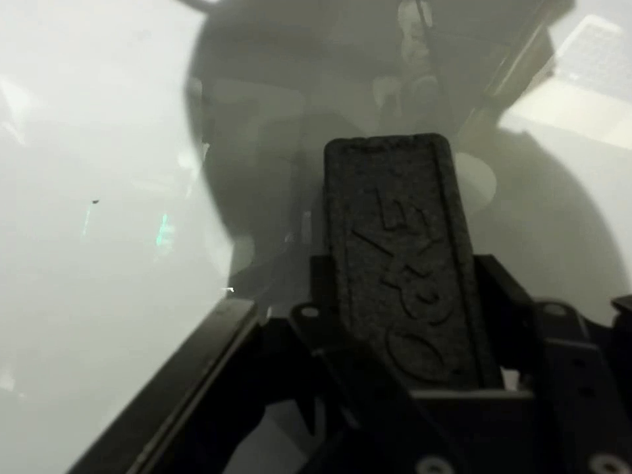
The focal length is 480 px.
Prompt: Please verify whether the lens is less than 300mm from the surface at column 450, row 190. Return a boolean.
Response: true

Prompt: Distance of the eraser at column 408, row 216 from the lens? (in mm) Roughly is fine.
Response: 165mm

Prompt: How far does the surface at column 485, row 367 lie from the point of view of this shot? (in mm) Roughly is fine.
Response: 140mm

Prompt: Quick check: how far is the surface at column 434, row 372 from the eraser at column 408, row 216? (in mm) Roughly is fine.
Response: 53mm

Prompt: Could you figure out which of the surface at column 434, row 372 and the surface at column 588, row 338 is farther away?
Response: the surface at column 434, row 372

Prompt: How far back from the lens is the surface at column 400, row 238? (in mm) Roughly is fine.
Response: 161mm

